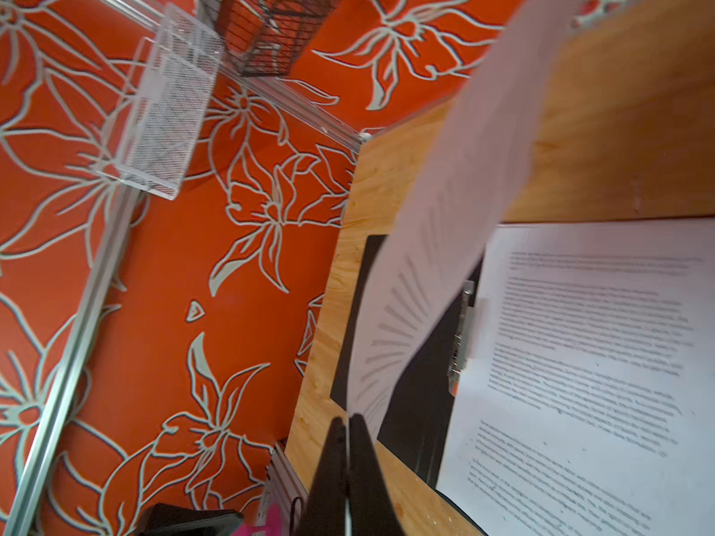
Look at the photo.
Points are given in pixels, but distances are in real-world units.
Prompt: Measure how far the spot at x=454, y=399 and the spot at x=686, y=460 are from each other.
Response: Approx. 0.192 meters.

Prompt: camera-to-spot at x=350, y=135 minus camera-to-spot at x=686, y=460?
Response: Approx. 0.540 meters.

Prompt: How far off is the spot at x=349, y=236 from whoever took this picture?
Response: Approx. 0.682 meters.

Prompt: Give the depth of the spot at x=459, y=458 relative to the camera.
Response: Approx. 0.349 meters.

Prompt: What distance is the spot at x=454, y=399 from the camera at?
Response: Approx. 0.375 meters.

